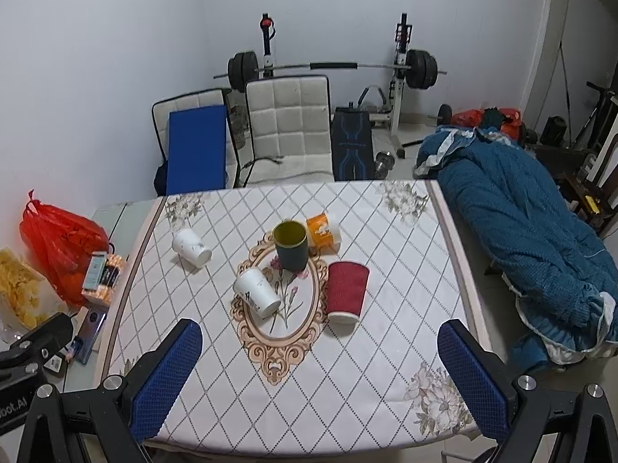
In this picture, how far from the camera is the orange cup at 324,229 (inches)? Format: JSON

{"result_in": 24.7}

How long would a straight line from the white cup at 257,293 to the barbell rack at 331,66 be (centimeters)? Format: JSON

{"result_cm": 179.2}

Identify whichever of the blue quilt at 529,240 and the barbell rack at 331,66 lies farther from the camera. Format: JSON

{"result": "barbell rack"}

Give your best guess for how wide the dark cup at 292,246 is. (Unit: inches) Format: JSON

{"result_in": 2.5}

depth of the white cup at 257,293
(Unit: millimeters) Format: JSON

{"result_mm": 543}

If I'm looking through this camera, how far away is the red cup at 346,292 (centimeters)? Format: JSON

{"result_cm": 52.8}

